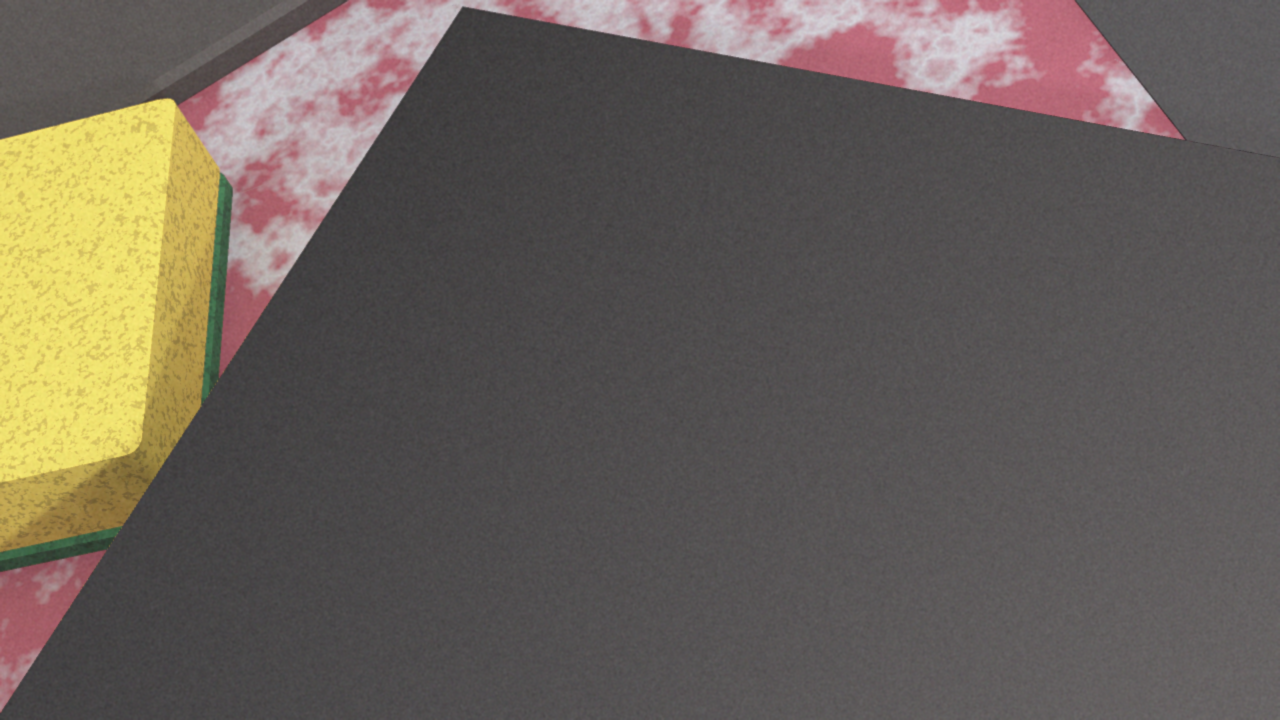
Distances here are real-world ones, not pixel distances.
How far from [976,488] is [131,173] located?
0.21 metres

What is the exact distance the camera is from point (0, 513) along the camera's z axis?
42.0 centimetres

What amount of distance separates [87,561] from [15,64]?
144 mm

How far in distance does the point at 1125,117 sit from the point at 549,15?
13.7 centimetres

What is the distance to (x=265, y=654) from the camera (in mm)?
351

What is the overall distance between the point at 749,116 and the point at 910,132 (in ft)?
0.10

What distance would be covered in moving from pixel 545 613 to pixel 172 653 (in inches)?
2.59

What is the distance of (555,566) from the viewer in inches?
13.58

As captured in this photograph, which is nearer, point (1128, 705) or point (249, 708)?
point (1128, 705)

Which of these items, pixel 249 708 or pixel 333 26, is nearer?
pixel 249 708

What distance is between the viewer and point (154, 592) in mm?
365

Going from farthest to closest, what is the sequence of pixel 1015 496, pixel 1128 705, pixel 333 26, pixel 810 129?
pixel 333 26 > pixel 810 129 > pixel 1015 496 > pixel 1128 705

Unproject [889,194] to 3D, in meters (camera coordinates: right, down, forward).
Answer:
(0.043, -0.029, 0.369)

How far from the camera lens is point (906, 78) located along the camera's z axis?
446mm

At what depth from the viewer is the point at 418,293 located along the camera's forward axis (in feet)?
1.27

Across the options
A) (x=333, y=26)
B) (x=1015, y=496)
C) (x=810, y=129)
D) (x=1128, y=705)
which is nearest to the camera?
(x=1128, y=705)

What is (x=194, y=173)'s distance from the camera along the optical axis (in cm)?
46.2

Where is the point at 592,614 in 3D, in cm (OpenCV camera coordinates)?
(-0.8, 4.0, 33.8)

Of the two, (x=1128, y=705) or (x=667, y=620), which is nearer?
(x=1128, y=705)

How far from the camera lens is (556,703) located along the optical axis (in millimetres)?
330

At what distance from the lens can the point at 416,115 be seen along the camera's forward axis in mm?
414

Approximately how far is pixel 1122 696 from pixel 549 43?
177 millimetres

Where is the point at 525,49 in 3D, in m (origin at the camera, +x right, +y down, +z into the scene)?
(-0.022, -0.060, 0.415)
